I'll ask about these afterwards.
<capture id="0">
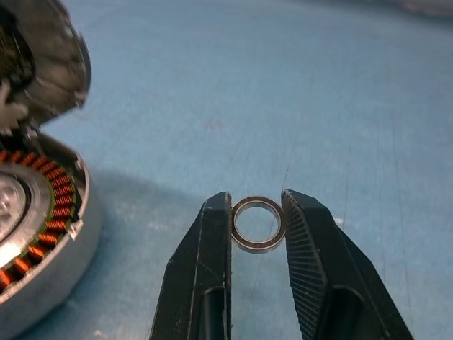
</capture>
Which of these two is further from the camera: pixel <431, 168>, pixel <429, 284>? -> Pixel <431, 168>.
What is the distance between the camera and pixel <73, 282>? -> 4.7 inches.
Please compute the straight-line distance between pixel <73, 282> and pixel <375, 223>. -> 6.1 inches.
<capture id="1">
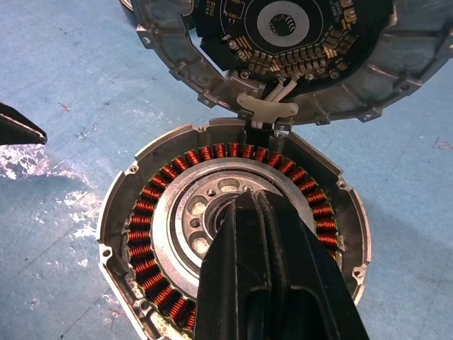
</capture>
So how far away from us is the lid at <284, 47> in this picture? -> 3.8 inches.
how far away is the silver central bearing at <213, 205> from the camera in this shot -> 4.7 inches.
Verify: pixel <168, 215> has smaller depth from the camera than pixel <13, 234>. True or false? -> True.
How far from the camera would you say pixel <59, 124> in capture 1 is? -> 6.9 inches.
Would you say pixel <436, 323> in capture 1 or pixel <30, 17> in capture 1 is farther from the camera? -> Pixel <30, 17> in capture 1.
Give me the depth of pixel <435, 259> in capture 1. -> 5.4 inches.
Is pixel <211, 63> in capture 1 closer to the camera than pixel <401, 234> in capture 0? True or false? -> True.
